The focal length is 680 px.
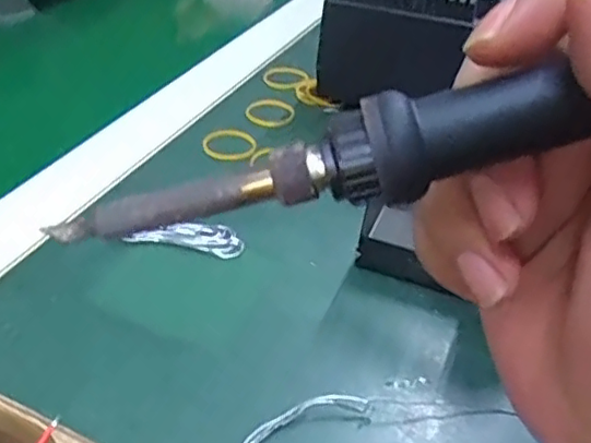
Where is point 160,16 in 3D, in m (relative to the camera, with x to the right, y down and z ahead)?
(-0.377, -0.570, 1.903)

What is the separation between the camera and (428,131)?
136 mm

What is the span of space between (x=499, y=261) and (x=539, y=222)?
0.03 m

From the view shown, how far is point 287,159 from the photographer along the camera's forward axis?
143mm

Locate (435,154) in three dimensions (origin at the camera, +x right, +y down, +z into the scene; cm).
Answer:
(2.8, -1.3, 13.7)

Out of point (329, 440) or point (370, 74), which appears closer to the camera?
point (329, 440)

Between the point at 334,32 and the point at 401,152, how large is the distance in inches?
12.23

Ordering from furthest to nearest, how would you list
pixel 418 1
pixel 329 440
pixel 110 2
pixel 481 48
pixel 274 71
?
pixel 110 2 → pixel 274 71 → pixel 418 1 → pixel 329 440 → pixel 481 48

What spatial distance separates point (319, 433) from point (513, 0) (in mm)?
185

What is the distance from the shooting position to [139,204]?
0.502ft

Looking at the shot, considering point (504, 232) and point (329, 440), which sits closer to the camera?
point (504, 232)

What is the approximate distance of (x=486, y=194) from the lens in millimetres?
151

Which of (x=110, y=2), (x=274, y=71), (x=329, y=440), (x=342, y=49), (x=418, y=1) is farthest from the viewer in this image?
(x=110, y=2)

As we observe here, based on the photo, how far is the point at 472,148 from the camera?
0.454 ft

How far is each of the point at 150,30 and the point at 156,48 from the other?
0.202 feet

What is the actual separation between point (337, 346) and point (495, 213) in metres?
0.17

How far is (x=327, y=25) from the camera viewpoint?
0.42 m

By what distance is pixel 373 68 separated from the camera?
0.44 m

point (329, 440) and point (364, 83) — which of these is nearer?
point (329, 440)

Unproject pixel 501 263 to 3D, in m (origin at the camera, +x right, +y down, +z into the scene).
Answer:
(0.048, 0.010, 0.157)

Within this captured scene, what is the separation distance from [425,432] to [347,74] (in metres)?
0.26

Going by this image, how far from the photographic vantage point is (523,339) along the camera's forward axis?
183mm

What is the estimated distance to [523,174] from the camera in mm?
146
